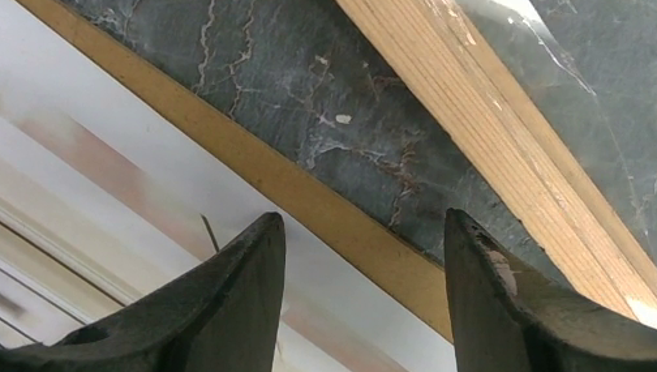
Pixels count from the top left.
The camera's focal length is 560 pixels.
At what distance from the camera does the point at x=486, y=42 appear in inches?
5.2 inches
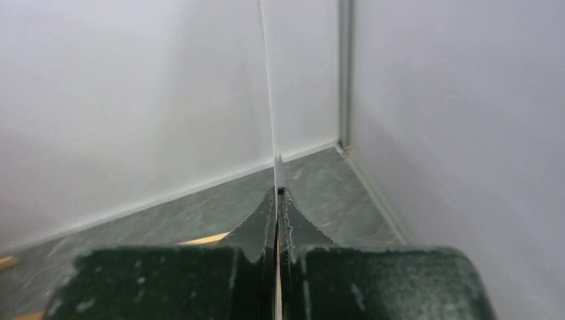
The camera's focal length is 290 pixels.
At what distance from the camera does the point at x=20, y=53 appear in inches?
19.4 inches
